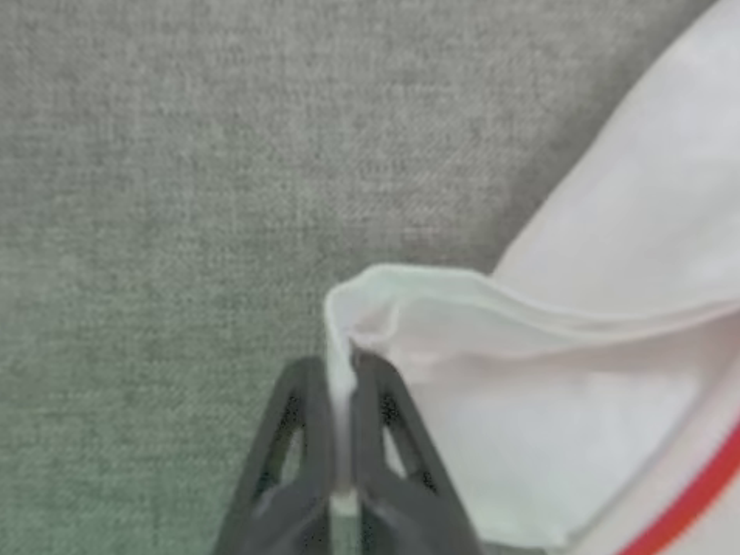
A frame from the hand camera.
### Using depth, how far is pixel (118,312) from pixel (82,518)?
roughly 0.037 m

### depth of pixel (118,312)
0.143 m or so.

### What's the depth to pixel (160,478)?
Roughly 0.137 m from the viewpoint.

### How far does pixel (199,250) lie from the point of view of this shot?
Roughly 0.146 m from the viewpoint.

### Tell me: pixel (667,233) or pixel (242,157), which is nearer the camera?
The nearer one is pixel (667,233).

### Less than 0.074 m from the camera: is that where pixel (13,410) is?
no

